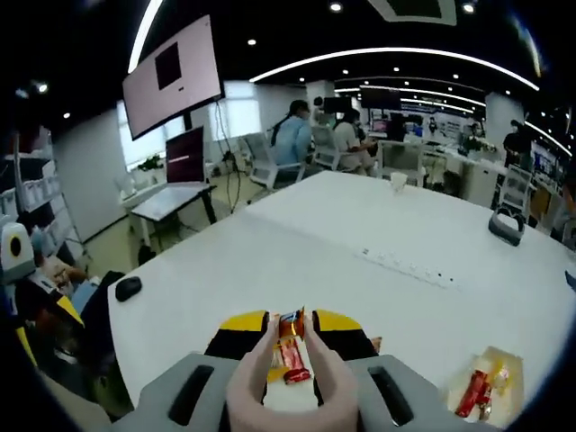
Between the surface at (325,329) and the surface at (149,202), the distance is 88.5cm.
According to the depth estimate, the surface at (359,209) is 62.5cm from the camera.
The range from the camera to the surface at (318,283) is 37.1cm.
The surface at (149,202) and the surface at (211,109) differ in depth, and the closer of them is the surface at (149,202).
